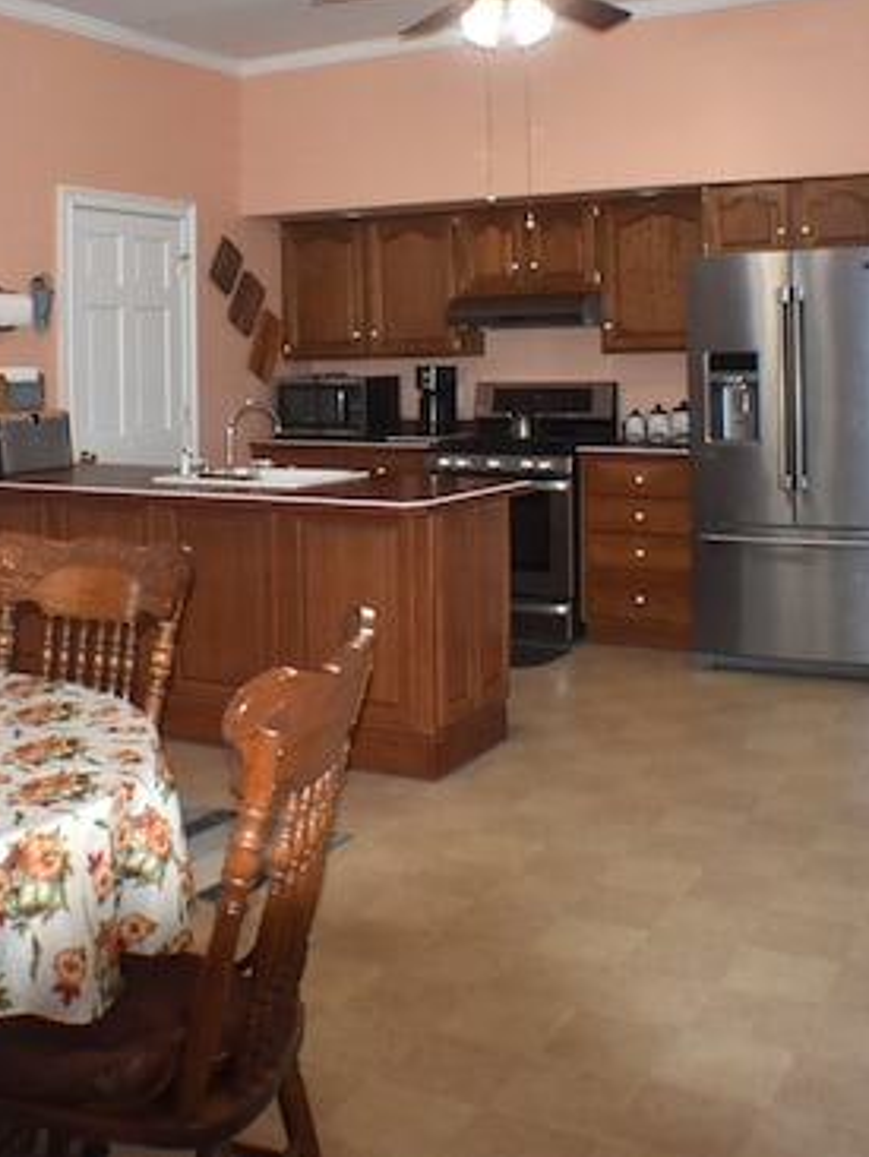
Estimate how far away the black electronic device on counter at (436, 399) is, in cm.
712.9
